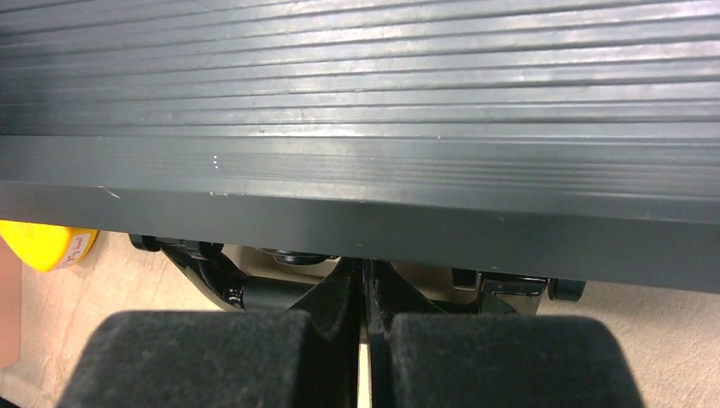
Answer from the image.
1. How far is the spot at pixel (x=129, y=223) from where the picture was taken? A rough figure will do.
8 cm
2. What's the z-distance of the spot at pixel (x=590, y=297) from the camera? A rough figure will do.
14 cm
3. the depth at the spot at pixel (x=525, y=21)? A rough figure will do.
5 cm
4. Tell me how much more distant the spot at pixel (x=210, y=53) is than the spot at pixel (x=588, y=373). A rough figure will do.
3 cm
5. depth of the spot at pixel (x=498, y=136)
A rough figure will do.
5 cm
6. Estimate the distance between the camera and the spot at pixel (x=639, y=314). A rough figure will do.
14 cm
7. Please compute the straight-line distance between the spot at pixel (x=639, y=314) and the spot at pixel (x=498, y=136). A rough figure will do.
13 cm
